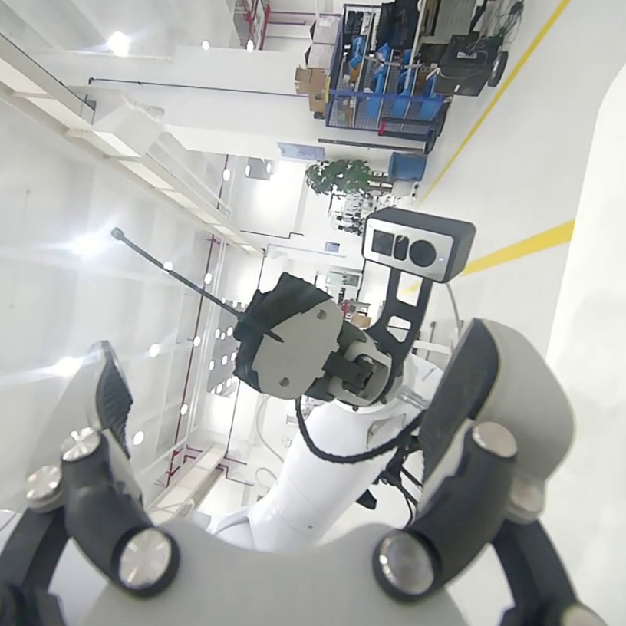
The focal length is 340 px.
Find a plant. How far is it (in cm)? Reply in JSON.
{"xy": [343, 176], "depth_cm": 550.3}
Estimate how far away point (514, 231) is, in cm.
204.3
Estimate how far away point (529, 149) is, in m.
2.062
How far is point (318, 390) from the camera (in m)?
0.201
